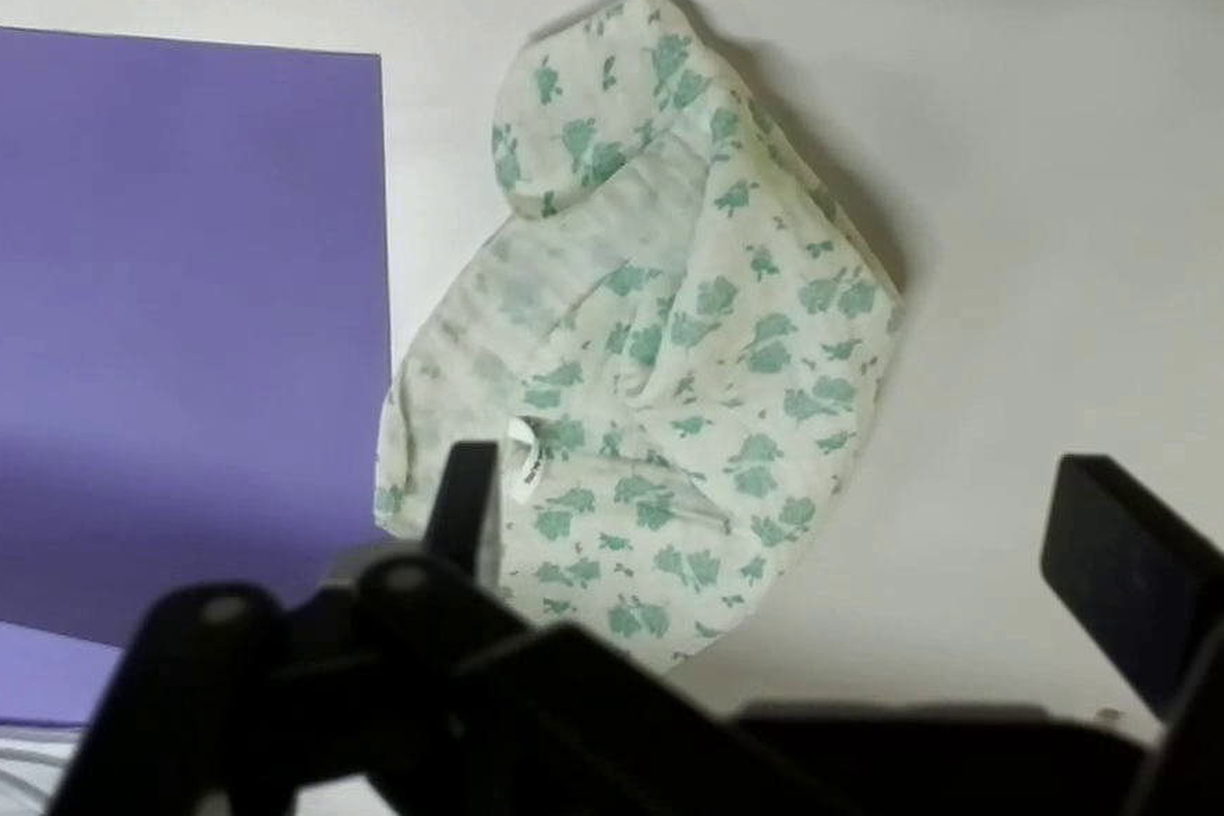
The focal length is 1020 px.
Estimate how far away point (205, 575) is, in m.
0.43
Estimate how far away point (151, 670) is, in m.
0.10
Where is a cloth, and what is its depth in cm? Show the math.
Position in the image: (660, 332)
Edges: (474, 259), (872, 412)
Size in the image = sqrt((872 - 474)^2 + (412 - 259)^2) = 426 px
Physical size ≈ 15.5 cm
Distance from the camera = focal length * physical size / size in the image = 1020 * 15.5 / 426 = 37.1 cm
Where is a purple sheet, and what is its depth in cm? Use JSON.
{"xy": [41, 228], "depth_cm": 36.9}
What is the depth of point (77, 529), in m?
0.42
